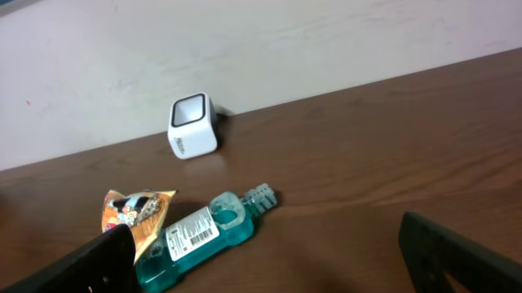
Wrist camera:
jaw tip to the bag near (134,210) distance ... 254 mm
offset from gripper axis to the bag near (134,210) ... 143 mm to the left, then 122 mm down
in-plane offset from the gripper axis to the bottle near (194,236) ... 70 mm to the left, then 136 mm down
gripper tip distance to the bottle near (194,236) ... 211 mm
